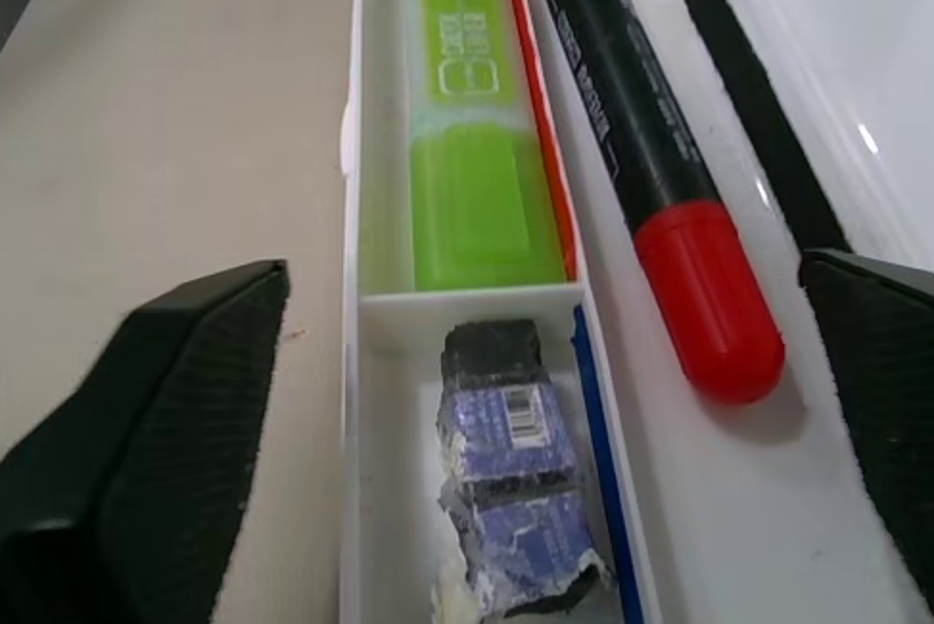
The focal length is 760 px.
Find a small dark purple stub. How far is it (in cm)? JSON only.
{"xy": [507, 527], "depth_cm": 9.7}
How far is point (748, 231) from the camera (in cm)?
15.1
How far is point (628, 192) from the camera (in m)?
0.143
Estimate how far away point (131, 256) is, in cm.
14.9
